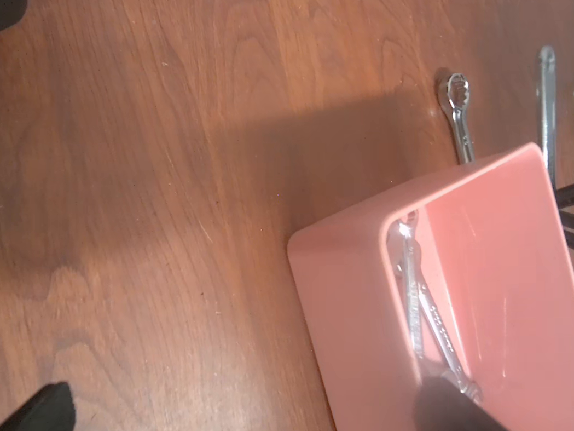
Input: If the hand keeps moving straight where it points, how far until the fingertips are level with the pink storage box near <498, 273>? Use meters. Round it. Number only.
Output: 0.14
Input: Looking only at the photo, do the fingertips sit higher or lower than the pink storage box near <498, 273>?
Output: lower
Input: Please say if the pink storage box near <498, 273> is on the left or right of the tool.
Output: right
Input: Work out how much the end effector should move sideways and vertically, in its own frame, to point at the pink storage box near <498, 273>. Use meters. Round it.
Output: right 0.18, then down 0.09
